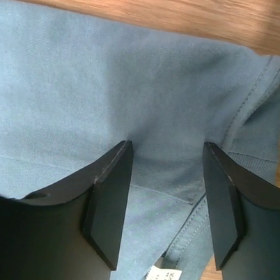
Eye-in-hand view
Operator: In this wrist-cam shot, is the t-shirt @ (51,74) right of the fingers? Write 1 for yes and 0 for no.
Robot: 0
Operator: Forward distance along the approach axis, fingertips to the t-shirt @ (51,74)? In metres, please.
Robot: Approximately 0.026m.
